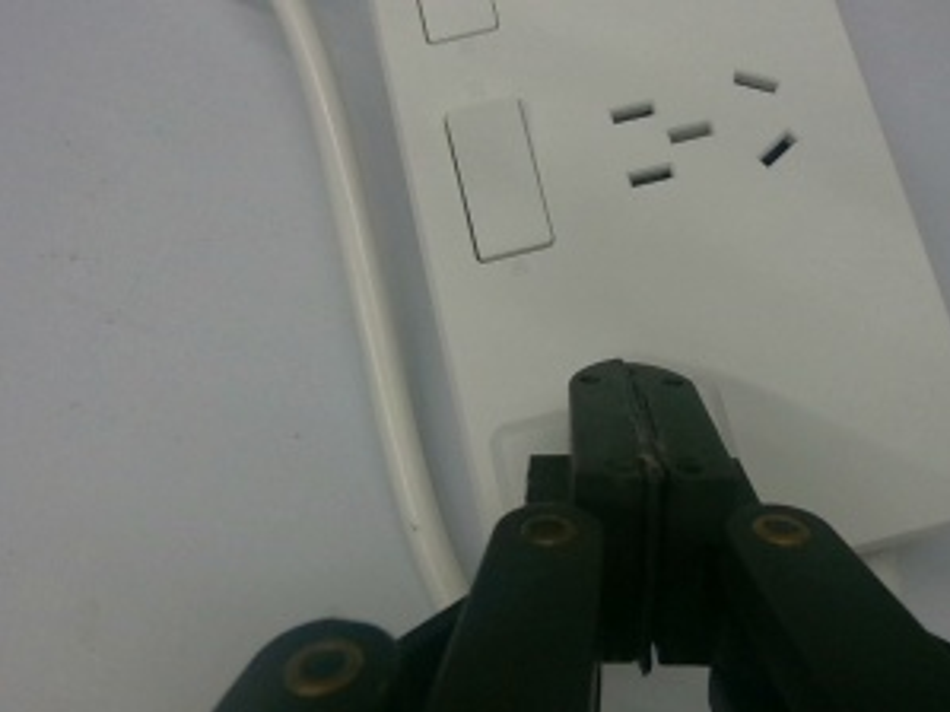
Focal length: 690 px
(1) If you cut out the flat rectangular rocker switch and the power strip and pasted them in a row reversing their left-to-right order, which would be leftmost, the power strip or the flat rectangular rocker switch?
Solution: the power strip
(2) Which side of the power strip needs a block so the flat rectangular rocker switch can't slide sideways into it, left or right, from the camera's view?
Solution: left
